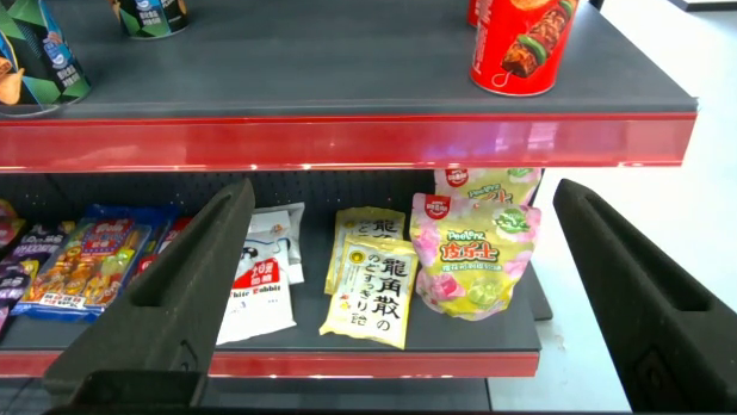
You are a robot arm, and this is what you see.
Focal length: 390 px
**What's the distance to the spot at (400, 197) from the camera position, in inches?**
31.1 in

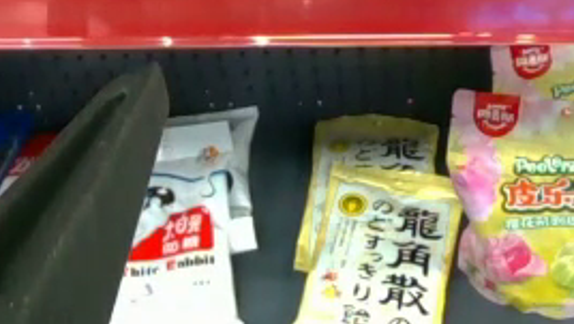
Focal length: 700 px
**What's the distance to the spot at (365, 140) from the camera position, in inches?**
30.3 in

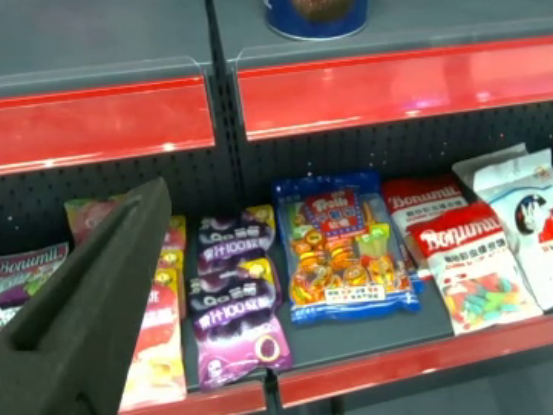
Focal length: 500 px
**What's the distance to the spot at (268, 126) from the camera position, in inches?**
11.6 in

